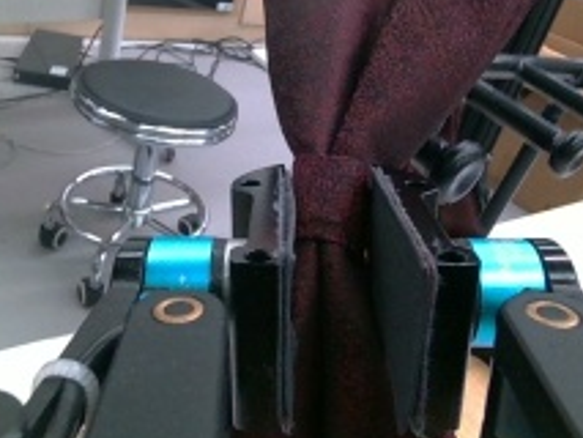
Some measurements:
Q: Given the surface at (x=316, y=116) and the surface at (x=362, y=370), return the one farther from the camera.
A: the surface at (x=316, y=116)
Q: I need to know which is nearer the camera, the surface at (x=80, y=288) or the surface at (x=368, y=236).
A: the surface at (x=368, y=236)
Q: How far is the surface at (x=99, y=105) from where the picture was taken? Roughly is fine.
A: around 103cm
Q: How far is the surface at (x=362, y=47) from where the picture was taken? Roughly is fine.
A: around 13cm
